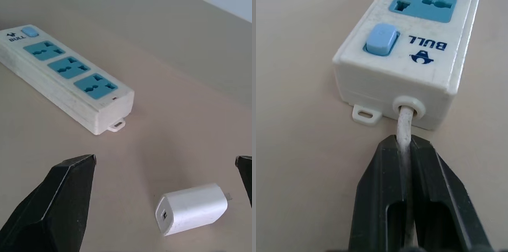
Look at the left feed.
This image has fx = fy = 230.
Q: So how long's the white charger at x=191, y=209?
A: I'd guess 6.0 centimetres.
